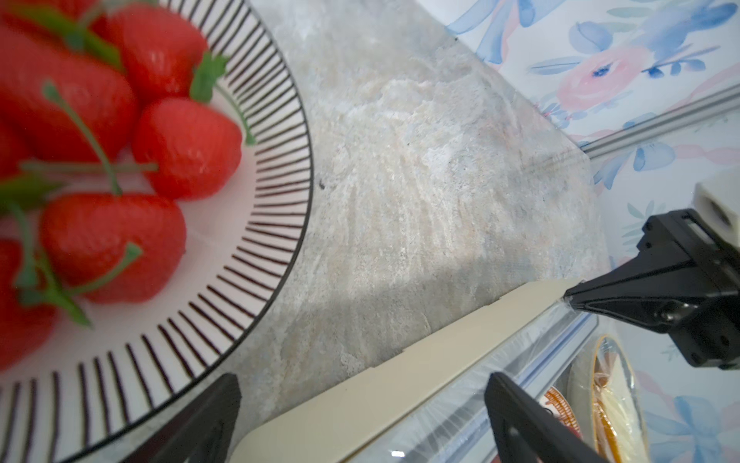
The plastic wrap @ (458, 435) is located 2.7 in from the end effector's fingertips.
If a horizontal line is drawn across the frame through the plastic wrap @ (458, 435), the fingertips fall above it.
